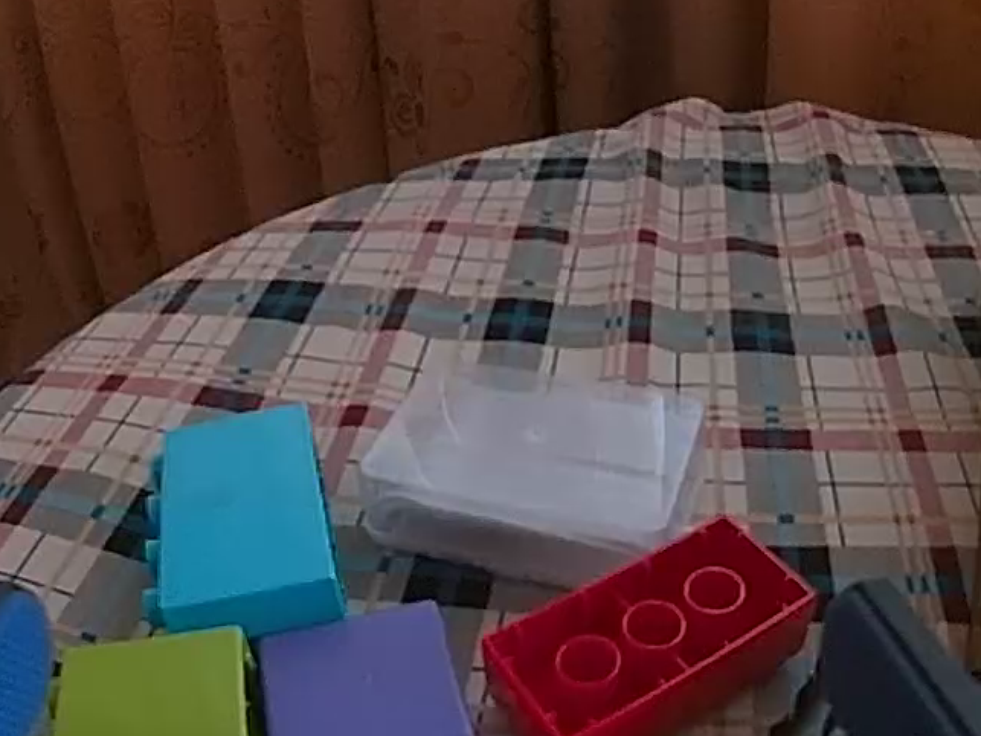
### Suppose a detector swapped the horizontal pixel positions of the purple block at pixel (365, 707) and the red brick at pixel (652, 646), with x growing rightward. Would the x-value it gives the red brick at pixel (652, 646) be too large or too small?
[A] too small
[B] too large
[A]

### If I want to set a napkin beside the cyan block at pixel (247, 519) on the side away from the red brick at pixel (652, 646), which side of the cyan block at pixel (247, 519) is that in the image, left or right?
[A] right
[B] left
[B]

